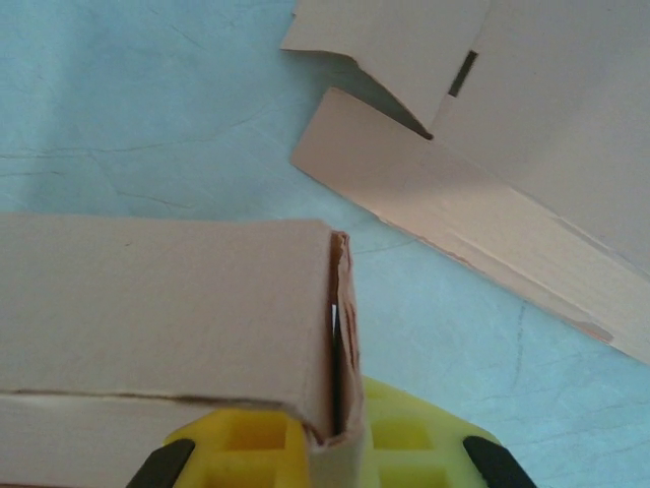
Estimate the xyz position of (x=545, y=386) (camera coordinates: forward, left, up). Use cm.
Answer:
(20.3, -11.6, -7.2)

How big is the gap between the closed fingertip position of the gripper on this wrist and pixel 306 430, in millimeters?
29

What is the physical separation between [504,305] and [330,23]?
5.77 inches

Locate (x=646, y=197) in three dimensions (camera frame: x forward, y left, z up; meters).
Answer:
(0.184, -0.152, 0.022)

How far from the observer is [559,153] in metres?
0.170

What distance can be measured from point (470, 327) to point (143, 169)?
0.523 ft

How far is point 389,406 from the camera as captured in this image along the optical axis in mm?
74

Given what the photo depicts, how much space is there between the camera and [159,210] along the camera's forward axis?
0.506ft

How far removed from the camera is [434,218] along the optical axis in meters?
0.167

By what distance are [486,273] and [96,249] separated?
0.157m

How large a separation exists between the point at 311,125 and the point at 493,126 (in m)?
0.074

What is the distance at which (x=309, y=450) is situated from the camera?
0.199 feet

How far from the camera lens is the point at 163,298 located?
3.14 inches

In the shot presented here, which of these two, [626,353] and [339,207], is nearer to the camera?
[339,207]

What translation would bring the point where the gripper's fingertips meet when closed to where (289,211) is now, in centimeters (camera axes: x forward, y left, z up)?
(7.2, 1.4, 4.9)

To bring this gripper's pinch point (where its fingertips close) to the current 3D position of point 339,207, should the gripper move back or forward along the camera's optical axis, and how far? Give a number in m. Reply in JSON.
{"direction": "forward", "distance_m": 0.077}

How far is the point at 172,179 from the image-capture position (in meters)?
0.154

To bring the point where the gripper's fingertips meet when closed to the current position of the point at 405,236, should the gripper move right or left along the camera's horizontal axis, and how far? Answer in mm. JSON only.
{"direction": "right", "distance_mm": 36}

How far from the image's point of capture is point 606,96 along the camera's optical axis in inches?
6.83

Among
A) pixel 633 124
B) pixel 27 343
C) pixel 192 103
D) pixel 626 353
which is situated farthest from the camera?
pixel 626 353

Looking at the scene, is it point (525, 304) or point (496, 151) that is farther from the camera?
point (525, 304)

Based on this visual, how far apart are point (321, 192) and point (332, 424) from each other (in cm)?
10.8

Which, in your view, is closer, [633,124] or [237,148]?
[237,148]

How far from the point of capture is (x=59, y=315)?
0.078 m

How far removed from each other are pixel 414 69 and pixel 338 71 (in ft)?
0.112

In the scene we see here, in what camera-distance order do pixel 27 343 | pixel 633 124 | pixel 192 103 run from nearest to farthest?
1. pixel 27 343
2. pixel 192 103
3. pixel 633 124

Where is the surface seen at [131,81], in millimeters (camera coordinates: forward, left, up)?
(148, 70, 61)
